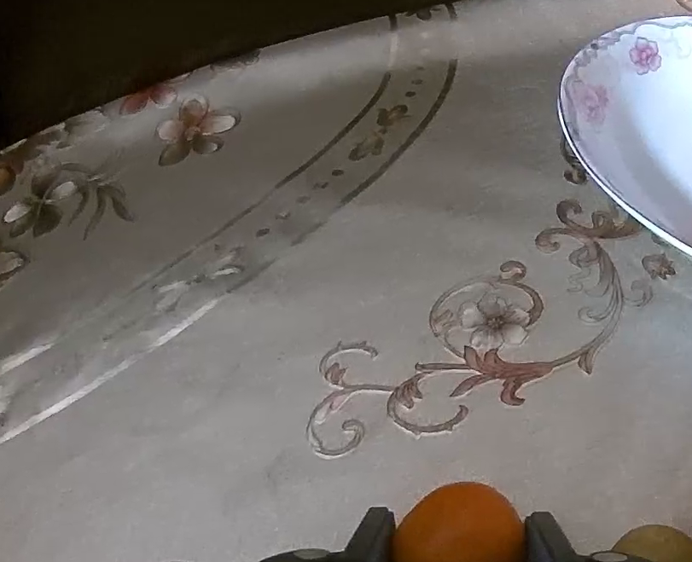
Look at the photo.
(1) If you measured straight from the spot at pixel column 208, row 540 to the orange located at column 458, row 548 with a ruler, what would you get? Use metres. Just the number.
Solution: 0.076
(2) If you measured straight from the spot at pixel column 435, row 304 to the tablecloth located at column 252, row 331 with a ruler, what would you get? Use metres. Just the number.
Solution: 0.063
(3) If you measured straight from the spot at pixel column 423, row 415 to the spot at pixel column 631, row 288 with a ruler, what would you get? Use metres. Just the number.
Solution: 0.087
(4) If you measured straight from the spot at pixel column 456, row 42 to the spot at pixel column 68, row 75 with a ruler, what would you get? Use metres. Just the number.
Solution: 0.205
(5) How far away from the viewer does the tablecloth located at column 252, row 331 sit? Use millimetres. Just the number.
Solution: 218
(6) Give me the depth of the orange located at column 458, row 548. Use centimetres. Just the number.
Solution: 13.2
